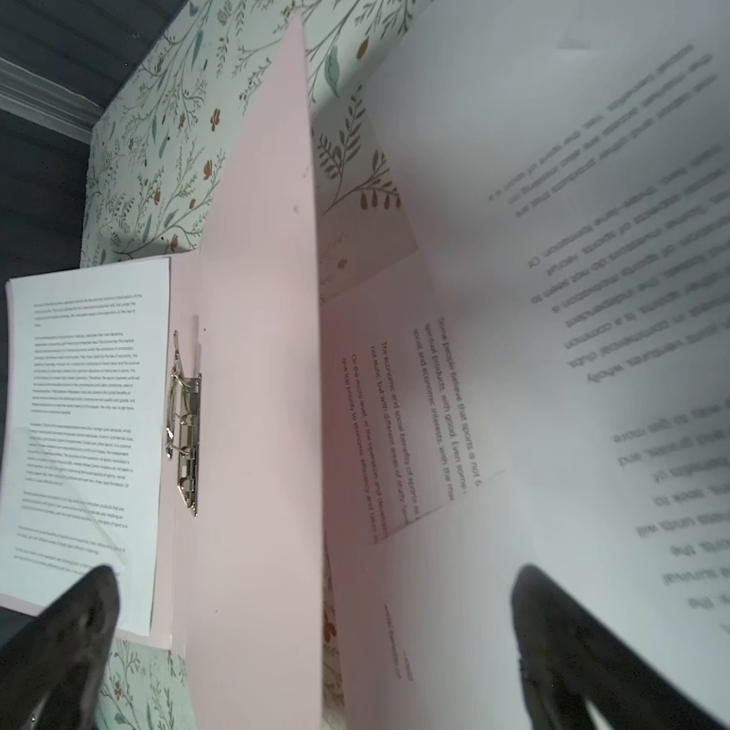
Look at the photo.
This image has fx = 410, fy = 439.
To push the silver clip located at (181, 434) off the nearer of the photo's left and right edges, which side of it do I poke, left or right?
Right.
Want the silver clip located at (181, 434) closer to the image centre? Push it from which side, left or right?
Left.
